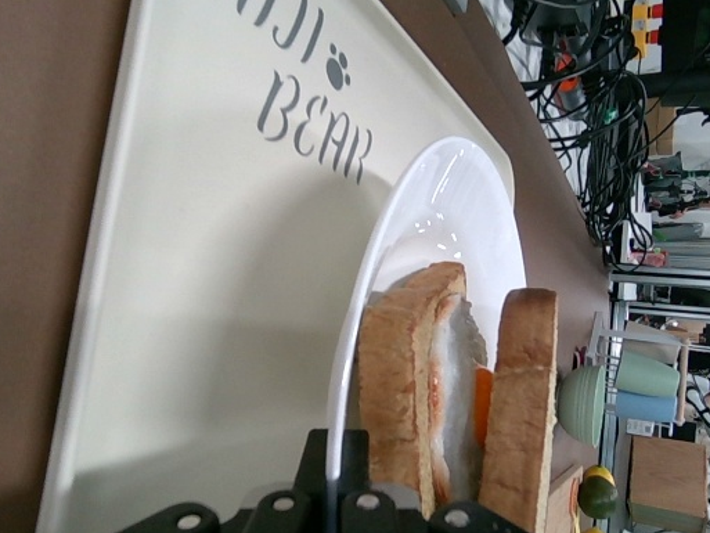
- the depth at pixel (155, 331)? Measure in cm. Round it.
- 16 cm
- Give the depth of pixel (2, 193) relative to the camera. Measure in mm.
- 128 mm
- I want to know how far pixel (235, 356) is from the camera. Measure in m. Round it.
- 0.19 m
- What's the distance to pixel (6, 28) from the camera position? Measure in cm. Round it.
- 13 cm
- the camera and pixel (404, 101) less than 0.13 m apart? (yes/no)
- No
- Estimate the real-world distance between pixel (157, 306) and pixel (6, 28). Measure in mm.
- 81 mm
